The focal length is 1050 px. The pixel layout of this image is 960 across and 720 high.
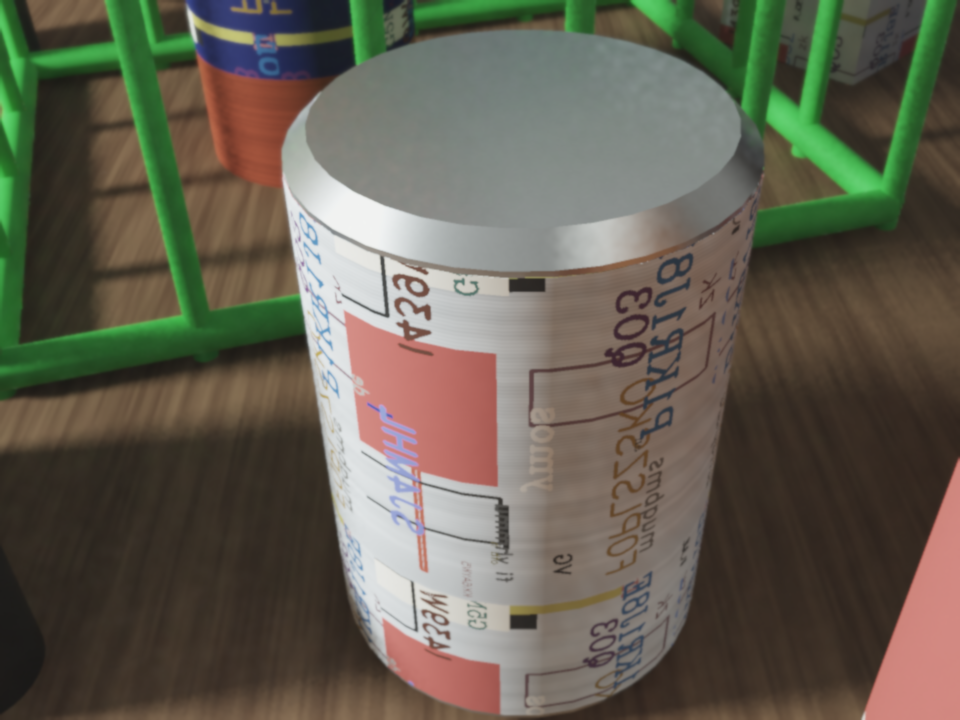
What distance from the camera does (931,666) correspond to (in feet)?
0.408

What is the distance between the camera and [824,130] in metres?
0.362

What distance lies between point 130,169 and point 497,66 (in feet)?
0.788

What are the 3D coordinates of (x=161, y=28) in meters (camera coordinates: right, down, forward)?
(-0.131, -0.137, 0.434)

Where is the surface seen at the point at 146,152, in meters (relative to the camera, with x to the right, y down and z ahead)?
(-0.079, -0.049, 0.251)

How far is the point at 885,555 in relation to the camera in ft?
0.765

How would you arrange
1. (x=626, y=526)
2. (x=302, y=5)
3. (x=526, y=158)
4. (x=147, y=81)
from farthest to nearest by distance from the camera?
(x=302, y=5)
(x=147, y=81)
(x=626, y=526)
(x=526, y=158)

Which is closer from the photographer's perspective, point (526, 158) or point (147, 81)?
point (526, 158)

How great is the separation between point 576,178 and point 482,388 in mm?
32

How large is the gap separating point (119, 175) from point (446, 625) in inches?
9.87

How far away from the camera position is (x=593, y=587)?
178 millimetres

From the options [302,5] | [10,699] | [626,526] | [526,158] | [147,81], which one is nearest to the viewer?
[526,158]

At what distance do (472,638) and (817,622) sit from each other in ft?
0.262

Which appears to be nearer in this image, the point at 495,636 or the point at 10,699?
the point at 495,636

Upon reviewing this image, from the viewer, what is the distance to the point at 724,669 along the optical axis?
0.211 meters

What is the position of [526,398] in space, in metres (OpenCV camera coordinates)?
(0.007, 0.005, 0.148)

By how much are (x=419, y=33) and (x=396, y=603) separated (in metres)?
0.337

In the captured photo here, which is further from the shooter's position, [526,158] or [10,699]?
[10,699]

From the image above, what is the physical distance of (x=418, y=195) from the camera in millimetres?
142

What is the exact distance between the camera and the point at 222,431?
0.269m

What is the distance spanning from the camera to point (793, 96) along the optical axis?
41.2cm

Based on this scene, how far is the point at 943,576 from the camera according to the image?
122 mm

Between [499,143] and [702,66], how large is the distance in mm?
309
